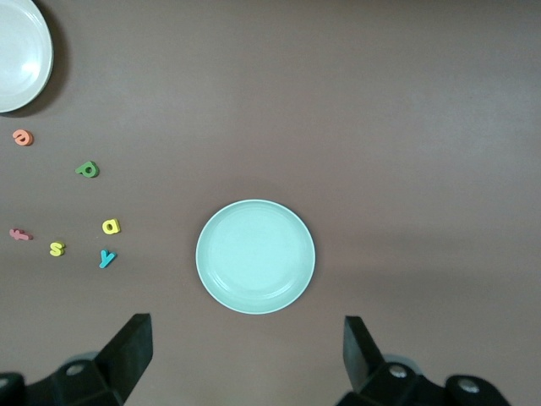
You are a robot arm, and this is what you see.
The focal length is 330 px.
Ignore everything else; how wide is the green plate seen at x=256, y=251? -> 19.9 centimeters.
